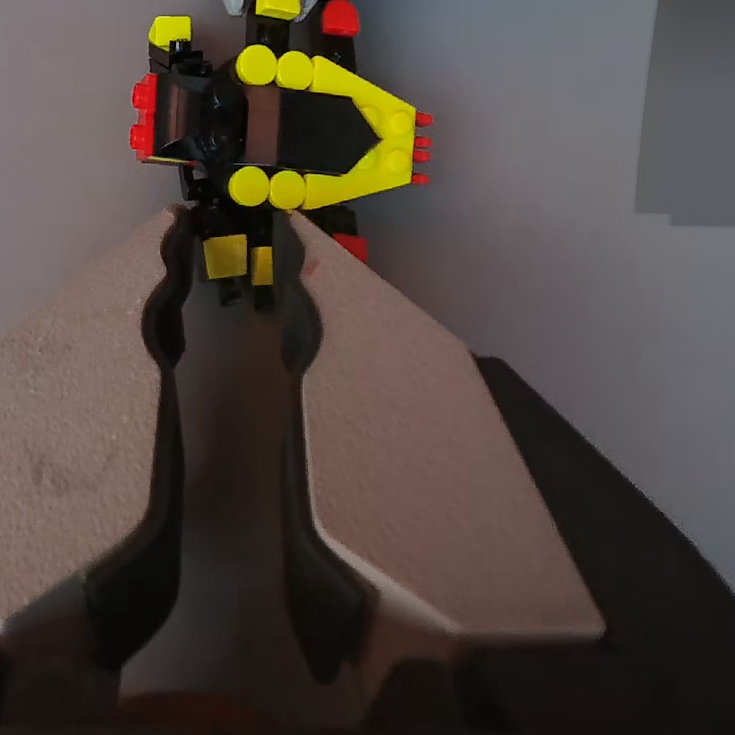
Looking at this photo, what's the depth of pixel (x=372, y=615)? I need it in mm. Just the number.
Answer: 72
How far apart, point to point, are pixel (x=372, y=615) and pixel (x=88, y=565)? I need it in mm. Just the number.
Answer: 27
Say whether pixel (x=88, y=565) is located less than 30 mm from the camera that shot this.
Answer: no
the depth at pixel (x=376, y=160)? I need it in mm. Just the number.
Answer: 150
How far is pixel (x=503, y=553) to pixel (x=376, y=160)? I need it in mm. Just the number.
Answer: 96
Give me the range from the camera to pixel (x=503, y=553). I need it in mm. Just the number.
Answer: 76
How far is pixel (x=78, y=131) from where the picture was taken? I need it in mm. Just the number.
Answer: 149
